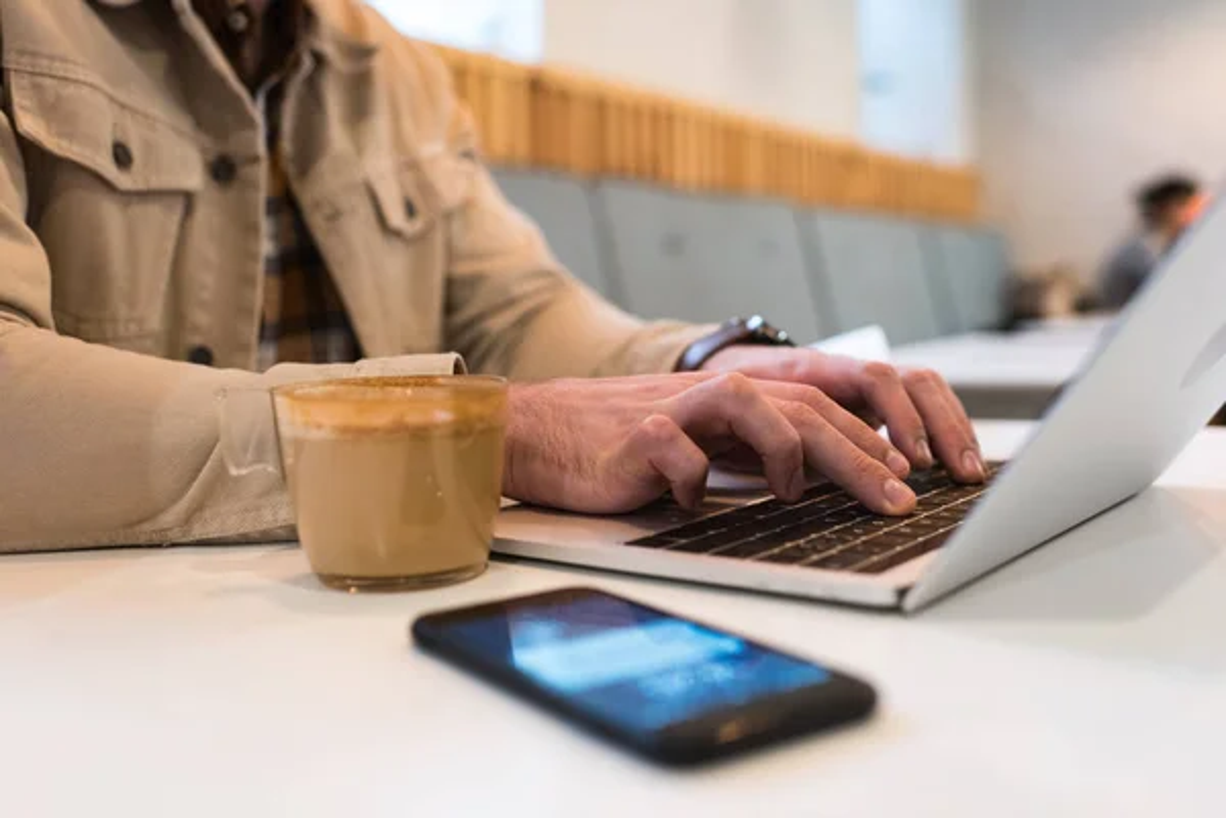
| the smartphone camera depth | 482 mm |
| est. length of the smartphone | 123 mm |
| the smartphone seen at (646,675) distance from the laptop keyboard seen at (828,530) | 168 mm |
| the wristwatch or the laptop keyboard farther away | the wristwatch |
